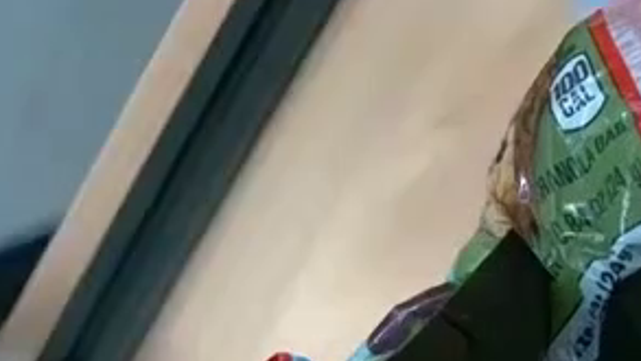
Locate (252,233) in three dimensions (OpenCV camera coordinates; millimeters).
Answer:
(-18, 15, 212)

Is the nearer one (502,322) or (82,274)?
(502,322)

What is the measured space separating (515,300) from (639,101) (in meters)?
0.03

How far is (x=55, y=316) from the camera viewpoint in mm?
209

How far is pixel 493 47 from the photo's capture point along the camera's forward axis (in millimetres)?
191

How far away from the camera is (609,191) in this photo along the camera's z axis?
0.08 metres

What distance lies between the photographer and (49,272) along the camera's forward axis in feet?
0.69

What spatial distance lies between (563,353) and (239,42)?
0.13 m

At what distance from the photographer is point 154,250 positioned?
0.21 meters

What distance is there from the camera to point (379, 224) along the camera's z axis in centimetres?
20.5

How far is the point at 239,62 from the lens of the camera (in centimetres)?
19.6

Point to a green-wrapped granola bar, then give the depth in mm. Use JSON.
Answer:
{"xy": [611, 191], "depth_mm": 83}

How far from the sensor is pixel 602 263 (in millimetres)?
82

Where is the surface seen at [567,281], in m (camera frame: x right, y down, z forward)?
(0.031, 0.013, 0.085)

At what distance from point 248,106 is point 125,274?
0.06 metres

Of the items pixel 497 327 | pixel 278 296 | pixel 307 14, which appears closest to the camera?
pixel 497 327

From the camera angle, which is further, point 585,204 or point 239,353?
point 239,353
